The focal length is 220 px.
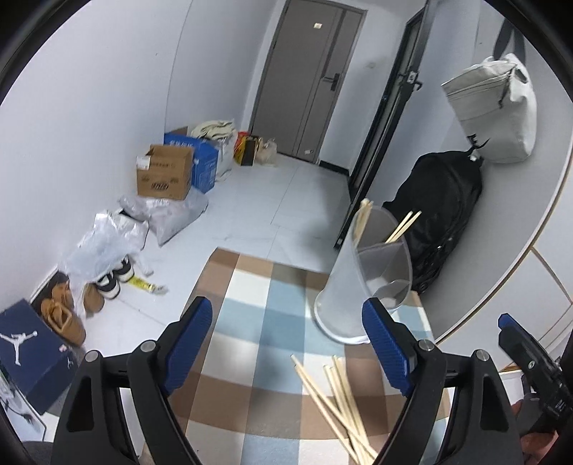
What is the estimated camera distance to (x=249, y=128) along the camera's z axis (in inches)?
88.37

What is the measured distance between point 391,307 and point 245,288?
0.710ft

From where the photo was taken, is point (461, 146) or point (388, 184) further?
point (388, 184)

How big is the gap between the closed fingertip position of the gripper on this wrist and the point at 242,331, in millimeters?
181

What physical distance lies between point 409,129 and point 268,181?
1.099m

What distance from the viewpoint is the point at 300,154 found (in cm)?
237.0

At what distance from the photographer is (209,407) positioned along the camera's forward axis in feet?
0.608

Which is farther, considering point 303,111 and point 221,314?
point 303,111

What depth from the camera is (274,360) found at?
25.9cm

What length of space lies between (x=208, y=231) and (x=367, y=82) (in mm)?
2127

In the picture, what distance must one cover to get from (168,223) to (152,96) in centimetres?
65.4

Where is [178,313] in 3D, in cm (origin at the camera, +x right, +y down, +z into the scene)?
(-37.4, 24.2, 68.1)

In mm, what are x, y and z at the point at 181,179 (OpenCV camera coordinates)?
(-479, -298, 902)

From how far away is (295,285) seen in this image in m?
0.374

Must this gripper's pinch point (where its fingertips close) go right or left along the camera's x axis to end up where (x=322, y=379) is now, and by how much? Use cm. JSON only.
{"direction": "right", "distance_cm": 4.9}

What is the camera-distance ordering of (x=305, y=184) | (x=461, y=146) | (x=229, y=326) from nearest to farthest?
(x=229, y=326) < (x=461, y=146) < (x=305, y=184)

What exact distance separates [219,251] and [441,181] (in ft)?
1.638

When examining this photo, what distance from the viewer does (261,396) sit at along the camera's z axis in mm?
214

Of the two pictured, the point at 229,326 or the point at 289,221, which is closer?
the point at 229,326

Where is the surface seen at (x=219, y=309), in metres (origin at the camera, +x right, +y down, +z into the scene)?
(-0.094, 0.094, 0.295)

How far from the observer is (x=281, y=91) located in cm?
196.3

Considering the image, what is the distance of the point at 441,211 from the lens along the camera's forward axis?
1.275 ft

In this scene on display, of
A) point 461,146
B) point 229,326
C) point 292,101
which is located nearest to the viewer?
point 229,326

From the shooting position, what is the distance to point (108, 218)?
2.288 feet

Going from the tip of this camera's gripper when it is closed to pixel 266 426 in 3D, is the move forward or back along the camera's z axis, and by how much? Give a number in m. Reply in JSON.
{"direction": "forward", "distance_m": 0.054}

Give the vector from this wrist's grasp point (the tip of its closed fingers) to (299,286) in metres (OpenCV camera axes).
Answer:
(0.024, 0.038, 0.244)

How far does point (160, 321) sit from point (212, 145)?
1066 millimetres
